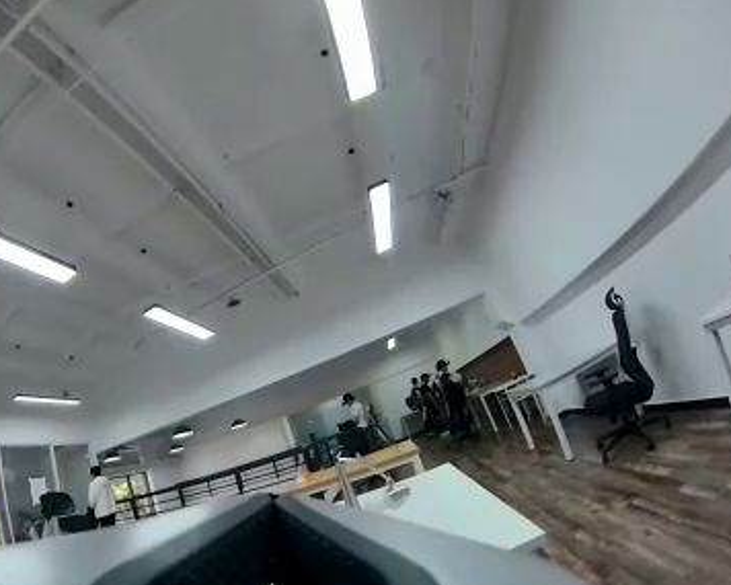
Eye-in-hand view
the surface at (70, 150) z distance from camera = 1632 mm
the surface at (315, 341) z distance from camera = 4746 mm
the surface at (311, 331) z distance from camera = 4807 mm
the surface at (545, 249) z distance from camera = 3287 mm
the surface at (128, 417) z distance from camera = 4388 mm
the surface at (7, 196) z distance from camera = 1467 mm
